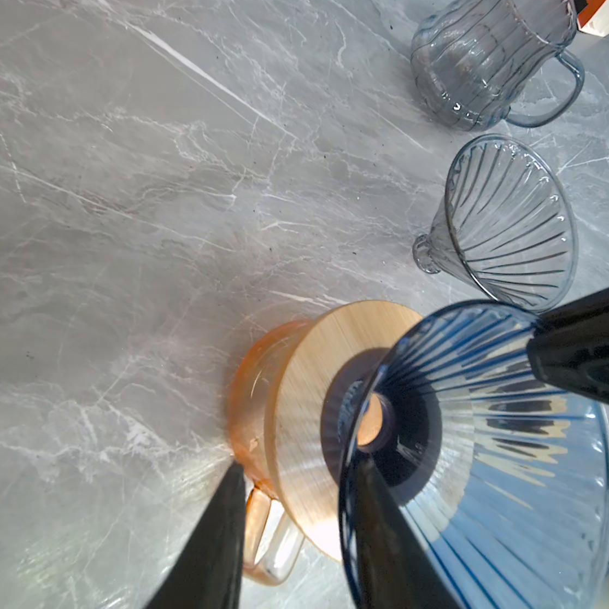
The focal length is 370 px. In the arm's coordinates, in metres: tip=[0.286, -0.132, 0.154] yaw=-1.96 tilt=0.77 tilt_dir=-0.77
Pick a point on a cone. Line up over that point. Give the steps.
Cone: pixel (499, 436)
Spot straight below the gripper: (216, 418)
Offset right in the image ≈ 0.089 m
Offset up in the image ≈ 0.003 m
Image right, in the arm's axes = (cos(yaw), sin(yaw)) = (cos(-1.96), sin(-1.96)) = (-0.379, -0.925)
Image up, in the arm's axes = (-sin(yaw), cos(yaw)) = (0.925, -0.379)
Move = offset right × image right + offset up × image up = 0.089 × (-0.379, -0.925) + 0.003 × (0.925, -0.379) = (-0.031, -0.083) m
Target = tip + move = (0.286, -0.132) + (-0.031, -0.083) = (0.255, -0.215) m
Length of the move = √((-0.031)² + (-0.083)²) = 0.089 m
Lined up already (within 0.02 m)? 0.089 ≥ 0.02, so no
